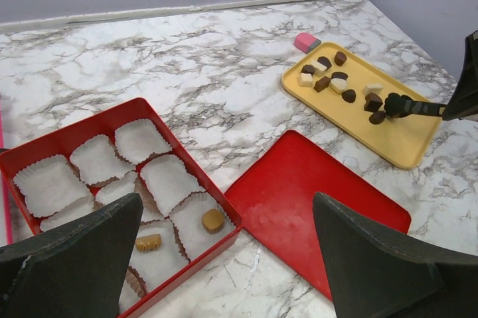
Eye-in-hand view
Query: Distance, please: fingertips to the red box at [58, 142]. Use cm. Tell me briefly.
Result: Looks like 34.3 cm.
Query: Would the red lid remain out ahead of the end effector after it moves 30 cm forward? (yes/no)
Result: no
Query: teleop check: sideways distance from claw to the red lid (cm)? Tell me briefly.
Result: Close to 9.9 cm right.
